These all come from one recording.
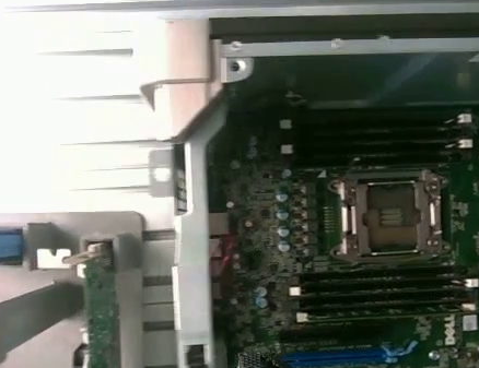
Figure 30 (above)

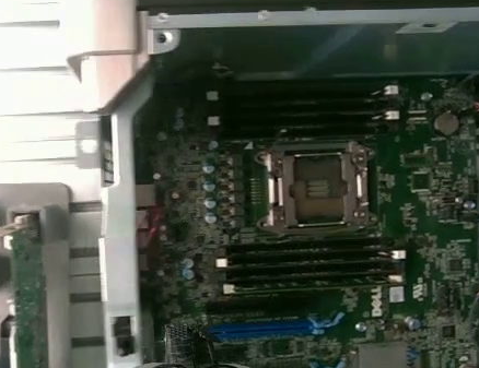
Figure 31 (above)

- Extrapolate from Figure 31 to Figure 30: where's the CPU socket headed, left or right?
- Right
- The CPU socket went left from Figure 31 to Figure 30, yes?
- No
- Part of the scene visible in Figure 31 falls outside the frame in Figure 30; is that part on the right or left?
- Right
